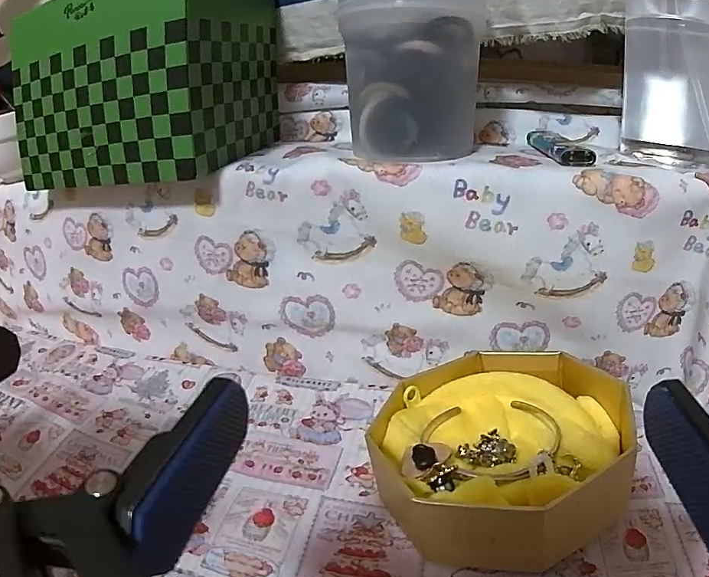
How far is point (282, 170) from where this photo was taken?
0.261 m

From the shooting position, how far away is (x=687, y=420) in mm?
75

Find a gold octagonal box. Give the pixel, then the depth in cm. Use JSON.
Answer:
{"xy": [512, 526], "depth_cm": 14.7}

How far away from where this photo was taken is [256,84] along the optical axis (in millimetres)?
307

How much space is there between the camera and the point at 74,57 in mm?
234

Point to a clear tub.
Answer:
(408, 70)

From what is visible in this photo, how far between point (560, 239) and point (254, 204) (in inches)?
6.89

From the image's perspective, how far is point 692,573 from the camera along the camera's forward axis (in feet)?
0.450

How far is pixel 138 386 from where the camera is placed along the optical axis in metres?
0.308

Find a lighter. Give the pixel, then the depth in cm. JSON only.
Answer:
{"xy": [563, 149], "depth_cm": 23.8}

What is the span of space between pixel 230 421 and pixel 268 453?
16.2 centimetres

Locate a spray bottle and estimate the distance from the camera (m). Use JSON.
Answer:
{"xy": [674, 27], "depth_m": 0.203}

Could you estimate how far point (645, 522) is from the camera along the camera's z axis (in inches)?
6.75

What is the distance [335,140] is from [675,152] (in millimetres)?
245

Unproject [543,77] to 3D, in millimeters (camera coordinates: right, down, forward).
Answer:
(141, -163, 313)

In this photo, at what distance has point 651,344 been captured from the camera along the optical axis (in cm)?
24.3

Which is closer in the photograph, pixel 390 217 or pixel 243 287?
pixel 390 217

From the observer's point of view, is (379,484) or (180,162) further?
(180,162)

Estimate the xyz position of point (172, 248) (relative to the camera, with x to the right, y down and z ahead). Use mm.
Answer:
(-123, -24, 298)

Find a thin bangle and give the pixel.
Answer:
[531, 410]

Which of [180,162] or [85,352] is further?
[85,352]

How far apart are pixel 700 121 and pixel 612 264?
0.117 meters
